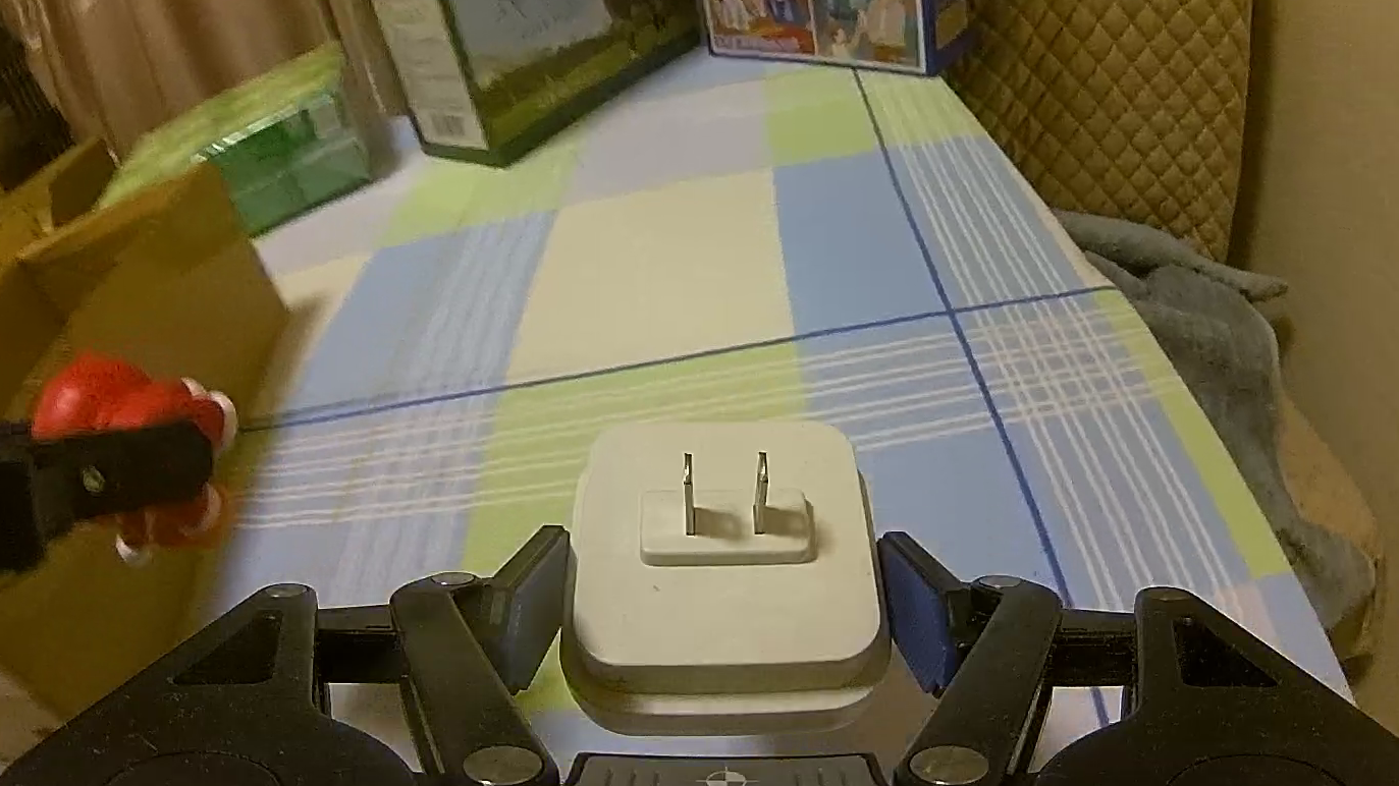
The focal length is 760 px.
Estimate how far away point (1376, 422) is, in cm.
61.4
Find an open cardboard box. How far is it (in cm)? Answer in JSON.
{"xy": [157, 281], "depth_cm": 31.9}
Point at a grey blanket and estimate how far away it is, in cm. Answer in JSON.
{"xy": [1217, 312], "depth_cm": 62.1}
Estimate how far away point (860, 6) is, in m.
0.561
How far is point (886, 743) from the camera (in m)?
0.190
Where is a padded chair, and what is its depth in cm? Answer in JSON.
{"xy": [1105, 16], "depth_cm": 63.0}
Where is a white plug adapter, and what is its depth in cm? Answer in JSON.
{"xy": [728, 576], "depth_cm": 11.7}
